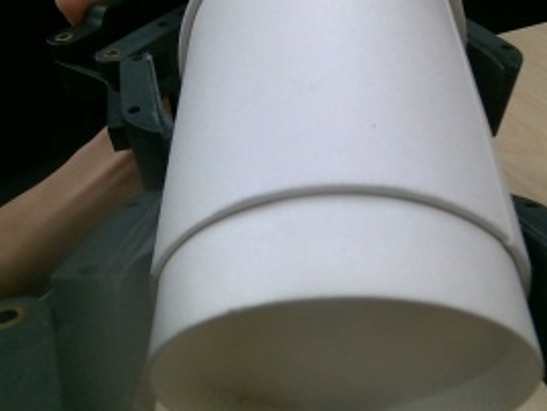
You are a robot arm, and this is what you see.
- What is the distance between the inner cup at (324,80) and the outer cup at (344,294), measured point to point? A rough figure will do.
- My estimate is 3 cm.
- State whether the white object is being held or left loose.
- It is being held.
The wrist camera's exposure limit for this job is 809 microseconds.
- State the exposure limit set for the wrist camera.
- The exposure limit is 809 microseconds.
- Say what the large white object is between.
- Dark gripper fingers
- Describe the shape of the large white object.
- It is a rounded, cylinder-like form with a circular end.
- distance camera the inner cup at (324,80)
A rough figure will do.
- Somewhere near 6 cm.
